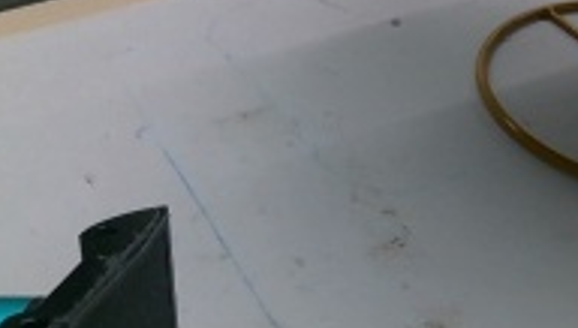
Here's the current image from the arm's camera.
Camera distance of the point at (218, 194)?
The camera is 26.5 cm from the point at (218, 194).
Any idea how far the point at (79, 191) is from the point at (43, 40)?
The distance is about 12.8 cm.
How far is the point at (218, 10) from me, looking through this camera?
Looks like 38.0 cm.
Is the camera more than 22 cm away from the point at (43, 40)? (yes/no)
yes
